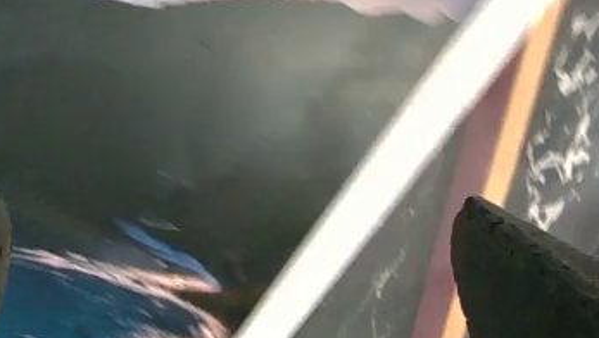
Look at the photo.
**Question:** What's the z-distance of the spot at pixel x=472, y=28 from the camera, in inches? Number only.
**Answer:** 12.2

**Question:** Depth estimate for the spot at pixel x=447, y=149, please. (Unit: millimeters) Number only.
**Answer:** 341

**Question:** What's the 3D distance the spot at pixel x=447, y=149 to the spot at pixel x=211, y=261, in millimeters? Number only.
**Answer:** 119

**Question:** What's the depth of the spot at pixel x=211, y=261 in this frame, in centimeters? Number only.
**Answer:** 30.1

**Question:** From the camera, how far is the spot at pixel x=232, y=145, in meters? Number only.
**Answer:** 0.274

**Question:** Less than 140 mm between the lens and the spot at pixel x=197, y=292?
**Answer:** no

